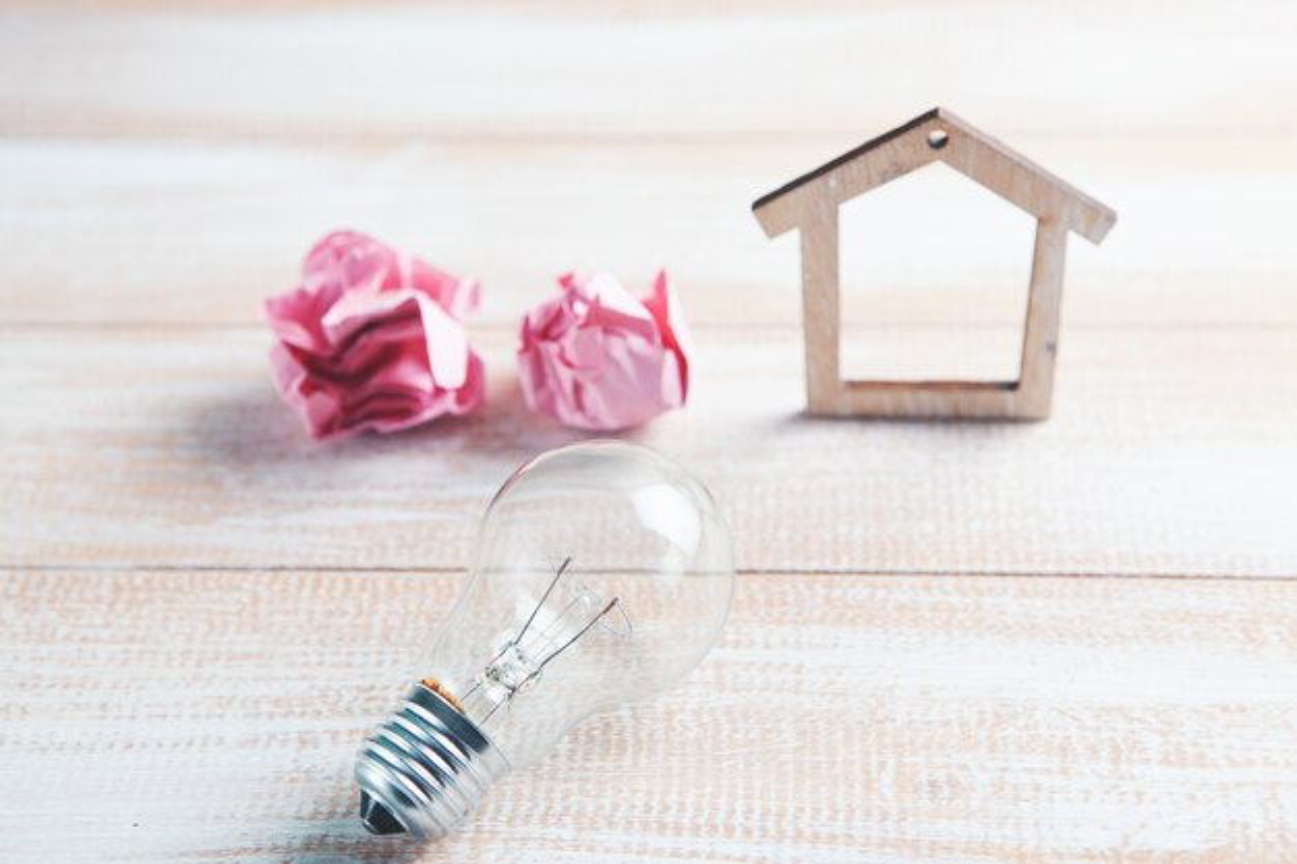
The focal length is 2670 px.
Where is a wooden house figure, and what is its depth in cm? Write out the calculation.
Pixel: (823, 266)
Opposite edges: (761, 224), (1059, 278)
Size in the image = √((1059 - 761)² + (278 - 224)²) = 303 px
Physical size ≈ 7.8 cm
Distance from the camera = focal length × physical size / size in the image = 2670 × 7.8 / 303 = 68.7 cm
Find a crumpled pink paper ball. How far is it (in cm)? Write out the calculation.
Pixel: (373, 340)
Opposite edges: (266, 311), (481, 369)
Size in the image = √((481 - 266)² + (369 - 311)²) = 223 px
Physical size ≈ 6.0 cm
Distance from the camera = focal length × physical size / size in the image = 2670 × 6.0 / 223 = 71.8 cm
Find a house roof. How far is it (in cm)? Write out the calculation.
Pixel: (927, 150)
Opposite edges: (757, 199), (1113, 212)
Size in the image = √((1113 - 757)² + (212 - 199)²) = 356 px
Physical size ≈ 9.0 cm
Distance from the camera = focal length × physical size / size in the image = 2670 × 9.0 / 356 = 67.5 cm
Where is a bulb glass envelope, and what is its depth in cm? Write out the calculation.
Pixel: (585, 595)
Opposite edges: (473, 720), (688, 475)
Size in the image = √((688 - 473)² + (720 - 475)²) = 326 px
Physical size ≈ 7.7 cm
Distance from the camera = focal length × physical size / size in the image = 2670 × 7.7 / 326 = 63.1 cm
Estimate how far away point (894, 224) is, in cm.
79.6
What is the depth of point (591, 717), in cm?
65.0
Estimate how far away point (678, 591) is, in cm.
63.1
